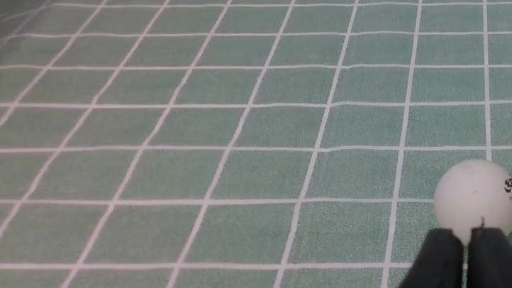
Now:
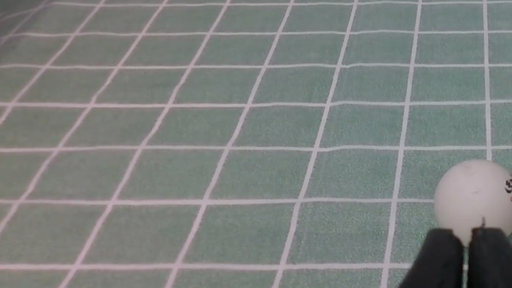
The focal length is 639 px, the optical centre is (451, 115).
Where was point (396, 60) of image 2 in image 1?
[397, 61]
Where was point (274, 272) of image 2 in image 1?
[275, 272]
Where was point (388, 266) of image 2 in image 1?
[389, 265]
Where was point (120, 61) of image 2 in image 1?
[122, 62]
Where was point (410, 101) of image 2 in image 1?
[410, 101]
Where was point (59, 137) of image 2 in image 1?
[60, 138]
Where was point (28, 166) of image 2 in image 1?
[29, 166]
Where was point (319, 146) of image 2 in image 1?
[319, 146]
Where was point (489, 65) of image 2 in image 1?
[489, 66]
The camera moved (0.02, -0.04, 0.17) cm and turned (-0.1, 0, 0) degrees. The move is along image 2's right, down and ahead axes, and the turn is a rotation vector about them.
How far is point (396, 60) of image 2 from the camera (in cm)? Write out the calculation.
Match in image 1: (397, 61)
Lens distortion: small
With the camera's turn undone = (397, 61) rotated by (0.1, 0, 0) degrees = (397, 60)
Parallax in x = 397 - 396 = 1 px, too small to triangulate
Depth by eye ~ 39.6 cm
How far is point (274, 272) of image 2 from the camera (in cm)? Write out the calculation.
Match in image 1: (275, 272)
Lens distortion: small
With the camera's turn undone = (275, 272) rotated by (0.1, 0, 0) degrees = (275, 271)
Parallax in x = 275 - 274 = 1 px, too small to triangulate
Depth by eye ~ 27.5 cm
